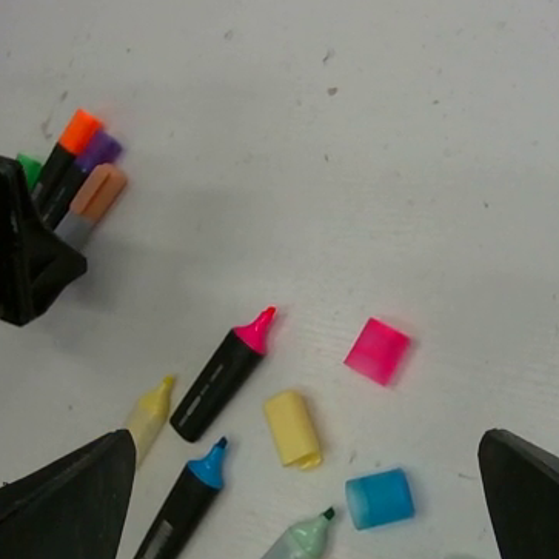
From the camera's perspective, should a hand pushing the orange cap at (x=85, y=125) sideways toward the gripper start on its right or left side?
left

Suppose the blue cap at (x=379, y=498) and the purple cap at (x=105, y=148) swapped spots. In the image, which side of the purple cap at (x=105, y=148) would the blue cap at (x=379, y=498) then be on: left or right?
left

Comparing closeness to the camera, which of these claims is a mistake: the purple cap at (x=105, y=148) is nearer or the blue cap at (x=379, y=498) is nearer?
the purple cap is nearer

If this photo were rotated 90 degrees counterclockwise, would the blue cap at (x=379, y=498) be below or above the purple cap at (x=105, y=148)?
above

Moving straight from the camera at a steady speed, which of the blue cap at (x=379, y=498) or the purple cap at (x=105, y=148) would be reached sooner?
the blue cap

